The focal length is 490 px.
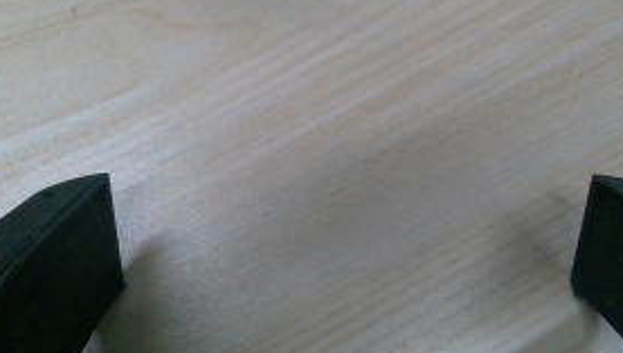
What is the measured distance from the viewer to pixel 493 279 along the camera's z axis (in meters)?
0.101

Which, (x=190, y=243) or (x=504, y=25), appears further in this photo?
(x=504, y=25)

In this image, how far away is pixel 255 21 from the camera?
129 millimetres

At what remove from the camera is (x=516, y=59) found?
0.125 meters

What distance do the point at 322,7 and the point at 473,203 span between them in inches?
2.56

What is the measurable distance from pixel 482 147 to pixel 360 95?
1.22 inches

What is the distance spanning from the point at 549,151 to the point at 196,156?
0.082m

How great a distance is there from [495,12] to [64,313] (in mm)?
123

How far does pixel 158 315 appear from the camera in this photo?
9.7 cm

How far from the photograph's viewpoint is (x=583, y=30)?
12.9 centimetres

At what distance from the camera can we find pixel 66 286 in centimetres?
6.9

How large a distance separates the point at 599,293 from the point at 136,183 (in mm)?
96

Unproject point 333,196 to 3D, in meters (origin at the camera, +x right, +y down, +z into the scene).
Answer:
(0.005, 0.004, 0.108)

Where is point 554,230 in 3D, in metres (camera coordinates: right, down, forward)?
(0.052, 0.012, 0.106)

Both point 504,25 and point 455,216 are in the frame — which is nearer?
point 455,216

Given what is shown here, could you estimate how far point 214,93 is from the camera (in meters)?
0.119

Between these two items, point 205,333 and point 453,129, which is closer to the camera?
point 205,333

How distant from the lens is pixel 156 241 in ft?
0.338

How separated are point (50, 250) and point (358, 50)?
8.7 centimetres

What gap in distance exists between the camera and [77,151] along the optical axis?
112mm

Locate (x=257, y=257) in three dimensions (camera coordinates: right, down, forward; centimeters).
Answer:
(-1.1, 1.7, 10.2)
